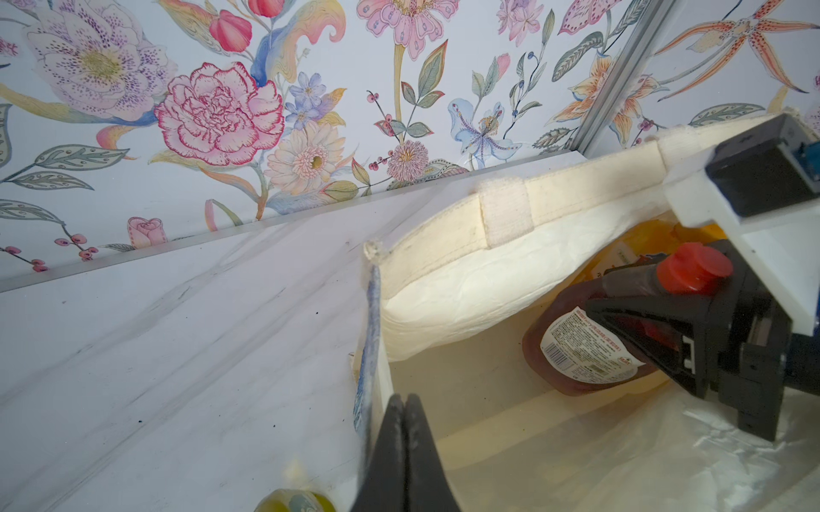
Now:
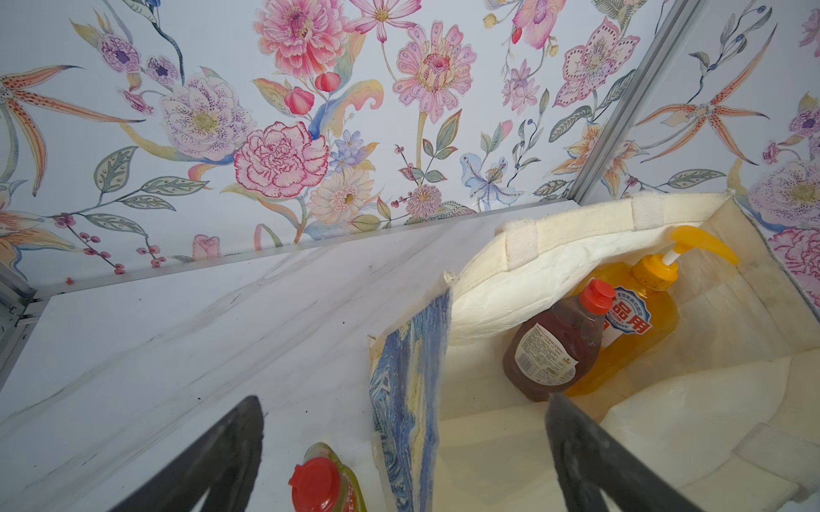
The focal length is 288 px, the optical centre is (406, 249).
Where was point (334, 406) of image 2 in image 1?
[308, 416]
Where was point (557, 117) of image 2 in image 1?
[562, 48]
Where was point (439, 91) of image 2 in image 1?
[418, 15]
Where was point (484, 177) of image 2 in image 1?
[477, 128]
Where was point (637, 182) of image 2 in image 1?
[652, 125]
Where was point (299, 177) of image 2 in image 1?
[249, 138]
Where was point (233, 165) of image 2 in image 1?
[158, 126]
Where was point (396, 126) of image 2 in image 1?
[367, 65]
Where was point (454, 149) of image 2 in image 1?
[440, 93]
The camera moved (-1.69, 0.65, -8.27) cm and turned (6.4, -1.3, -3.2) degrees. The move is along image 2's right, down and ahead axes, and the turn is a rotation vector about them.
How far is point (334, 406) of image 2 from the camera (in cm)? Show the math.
In image 1: (308, 416)
Lens distortion: small, but non-square pixels can throw off triangulation
Depth: about 39.0 cm
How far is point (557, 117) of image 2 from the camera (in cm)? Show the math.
In image 1: (562, 48)
Lens distortion: small, but non-square pixels can throw off triangulation
Depth: about 63.9 cm
